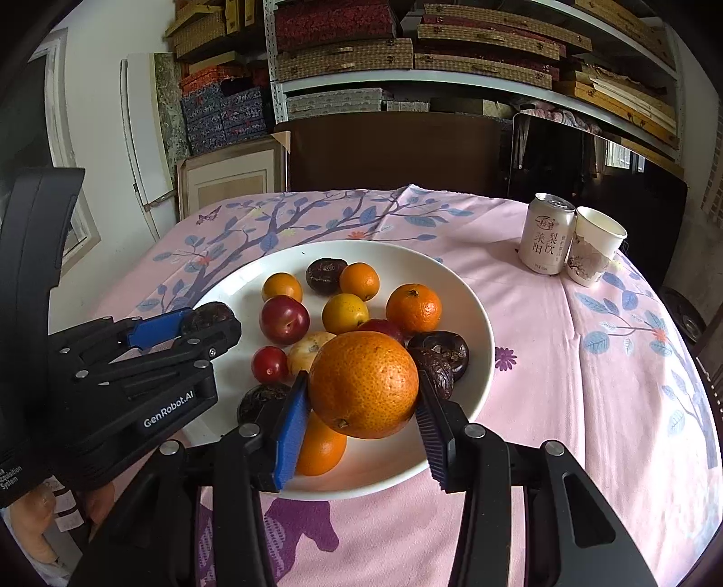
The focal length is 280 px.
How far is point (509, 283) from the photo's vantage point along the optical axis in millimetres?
280

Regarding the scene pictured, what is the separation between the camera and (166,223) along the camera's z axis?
1.143 metres

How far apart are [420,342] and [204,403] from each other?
0.145 m

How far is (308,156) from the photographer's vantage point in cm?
98.9

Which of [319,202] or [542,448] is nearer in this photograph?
[542,448]

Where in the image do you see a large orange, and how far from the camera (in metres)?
(364, 384), 0.095 metres

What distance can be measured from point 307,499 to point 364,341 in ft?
0.279

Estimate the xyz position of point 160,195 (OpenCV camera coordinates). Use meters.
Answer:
(-1.027, -0.573, 1.051)

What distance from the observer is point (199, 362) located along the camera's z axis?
0.101 metres

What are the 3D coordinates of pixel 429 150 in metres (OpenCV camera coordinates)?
(0.242, -0.579, 0.888)

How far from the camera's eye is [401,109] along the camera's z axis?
0.867 meters

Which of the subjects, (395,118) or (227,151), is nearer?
(395,118)

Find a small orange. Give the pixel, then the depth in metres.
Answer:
(321, 445), 0.131 metres

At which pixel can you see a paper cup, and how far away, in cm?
(594, 246), 23.0 cm

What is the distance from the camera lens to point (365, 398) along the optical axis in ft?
0.308

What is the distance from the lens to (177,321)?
0.531 ft

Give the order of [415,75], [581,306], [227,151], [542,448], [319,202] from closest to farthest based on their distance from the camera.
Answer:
[542,448]
[581,306]
[319,202]
[415,75]
[227,151]

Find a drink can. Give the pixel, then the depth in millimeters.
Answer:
(545, 235), 263 millimeters

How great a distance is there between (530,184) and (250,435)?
106.3 cm

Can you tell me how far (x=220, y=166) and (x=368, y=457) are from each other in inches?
51.88

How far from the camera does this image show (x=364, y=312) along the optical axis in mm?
213
